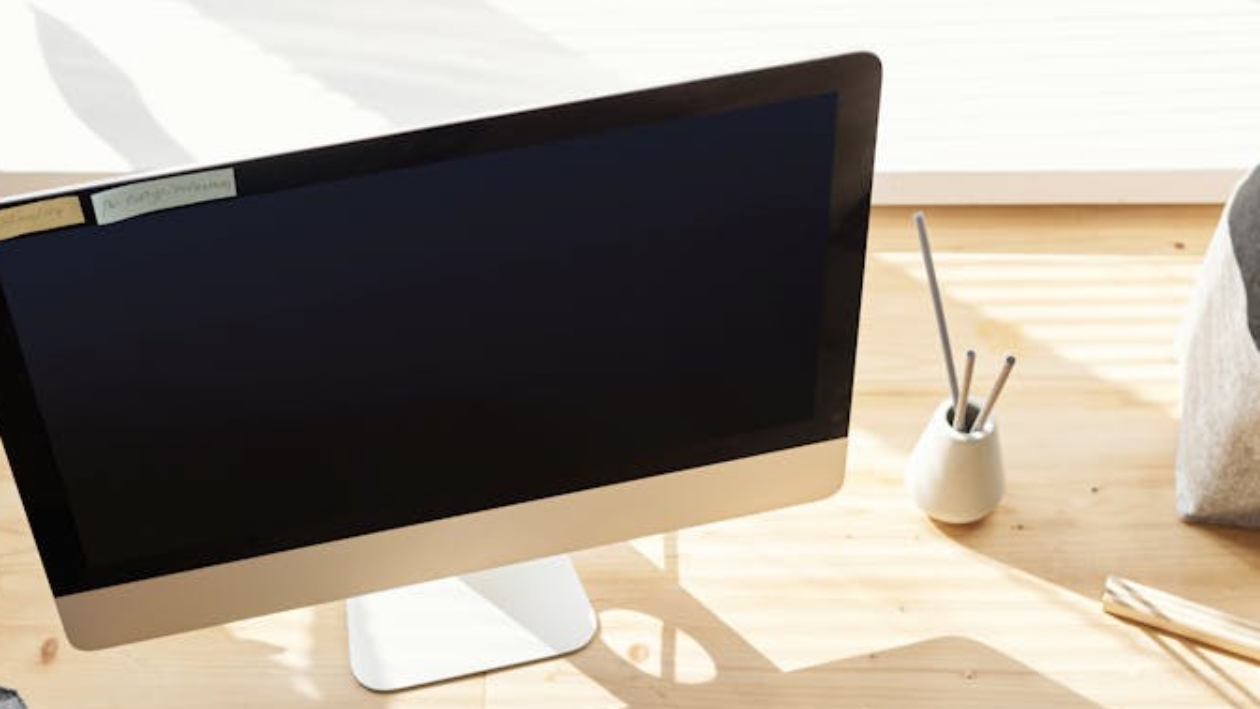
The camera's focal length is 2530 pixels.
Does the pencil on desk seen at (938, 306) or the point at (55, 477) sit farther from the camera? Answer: The pencil on desk seen at (938, 306) is further.
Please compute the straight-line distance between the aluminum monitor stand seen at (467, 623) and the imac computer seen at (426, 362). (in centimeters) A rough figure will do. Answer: Close to 26 cm.
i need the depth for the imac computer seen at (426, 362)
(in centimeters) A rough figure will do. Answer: The imac computer seen at (426, 362) sits about 154 cm away.
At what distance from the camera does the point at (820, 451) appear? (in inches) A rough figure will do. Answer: 65 in from the camera.
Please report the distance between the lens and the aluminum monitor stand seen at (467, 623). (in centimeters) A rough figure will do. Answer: Depth: 174 cm.
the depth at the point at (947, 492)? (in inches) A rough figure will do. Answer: Estimated at 70 in.
